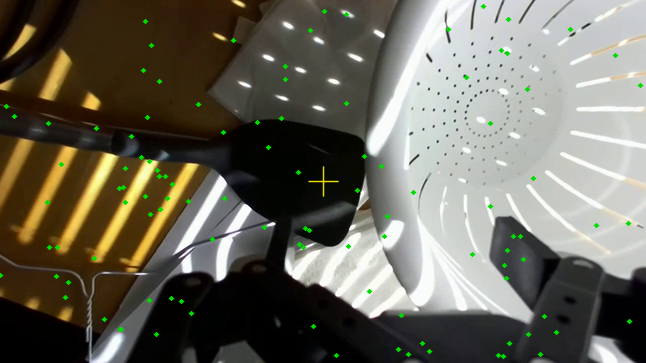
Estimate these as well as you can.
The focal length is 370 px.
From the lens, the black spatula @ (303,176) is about 27.9 centimetres away.
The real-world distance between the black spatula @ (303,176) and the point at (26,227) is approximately 23.0 centimetres.
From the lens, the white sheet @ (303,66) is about 28.5 centimetres away.
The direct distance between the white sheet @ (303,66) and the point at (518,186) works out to 21.2 centimetres.
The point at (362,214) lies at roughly 31.3 centimetres from the camera.
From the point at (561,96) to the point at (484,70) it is 7.4 centimetres.
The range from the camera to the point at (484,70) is 29.1 centimetres.
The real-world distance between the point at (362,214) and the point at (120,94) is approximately 21.1 centimetres.
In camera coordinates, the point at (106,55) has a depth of 27.1 centimetres.
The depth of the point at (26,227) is 30.1 centimetres.
